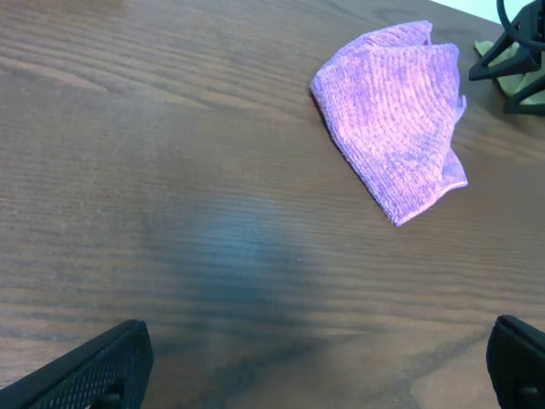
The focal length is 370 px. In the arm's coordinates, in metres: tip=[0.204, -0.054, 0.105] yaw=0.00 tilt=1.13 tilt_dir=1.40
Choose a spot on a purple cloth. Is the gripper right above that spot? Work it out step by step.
Purple cloth: at (384, 86)
Going straight down, the gripper lands at: (227, 405)
Gap right in the picture ≈ 0.094 m
Gap up in the picture ≈ 0.251 m
Picture right, in the arm's axes = (cos(yaw), sin(yaw)) = (cos(0.00), sin(0.00)) = (1.000, 0.000)
Picture up, in the arm's axes = (-sin(yaw), cos(yaw)) = (0.000, 1.000)
Move = gap right · picture right + gap up · picture up = 0.094 · (1.000, 0.000) + 0.251 · (0.000, 1.000) = (0.094, 0.251) m
Target = tip + move = (0.204, -0.054) + (0.094, 0.251) = (0.298, 0.197) m
Length of the move = √(0.094² + 0.251²) = 0.268 m
Lined up (within 0.02 m)? 0.268 ≥ 0.02, so no
